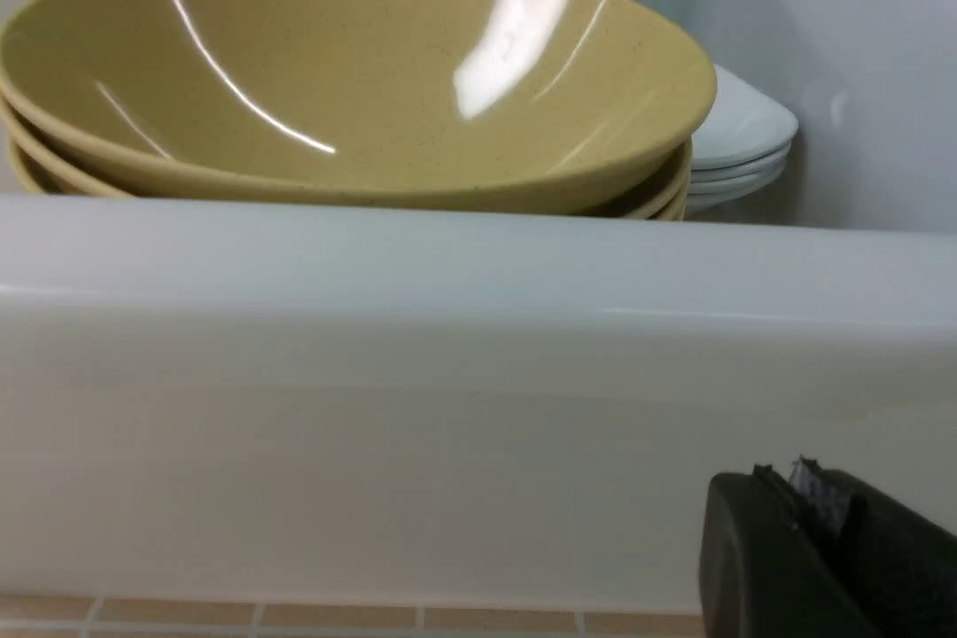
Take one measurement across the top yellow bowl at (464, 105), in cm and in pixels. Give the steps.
Physical span ~ 18.2 cm
Edges: (13, 106), (710, 106)
Apparent span = 710 - 13 = 697 px
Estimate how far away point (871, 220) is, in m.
0.346
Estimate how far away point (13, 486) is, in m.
0.184
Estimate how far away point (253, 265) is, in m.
0.135
